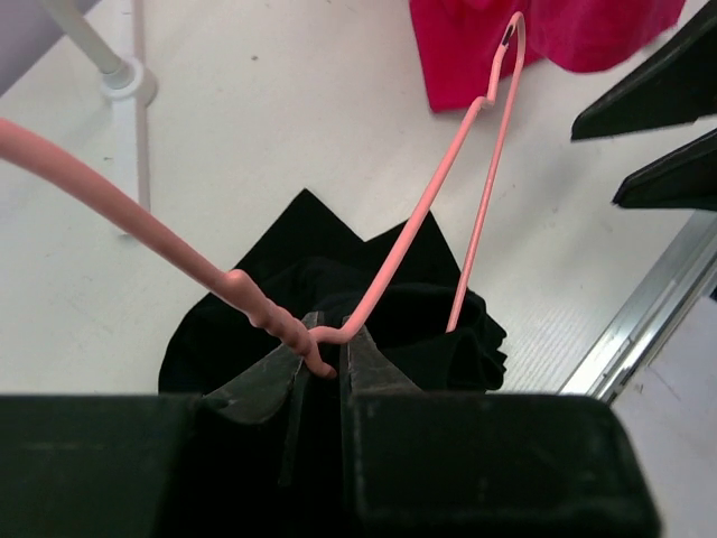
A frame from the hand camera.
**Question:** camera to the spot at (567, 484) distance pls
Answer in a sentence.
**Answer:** It's about 3.0cm away.

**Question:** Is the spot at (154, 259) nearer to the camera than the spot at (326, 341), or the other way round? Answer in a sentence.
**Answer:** The spot at (326, 341) is closer to the camera.

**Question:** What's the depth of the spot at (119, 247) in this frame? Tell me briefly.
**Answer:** Maybe 48.0cm.

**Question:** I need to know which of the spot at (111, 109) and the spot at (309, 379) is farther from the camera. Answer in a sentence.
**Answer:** The spot at (111, 109) is further.

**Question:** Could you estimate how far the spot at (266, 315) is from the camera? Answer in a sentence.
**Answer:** That's 9.0cm.

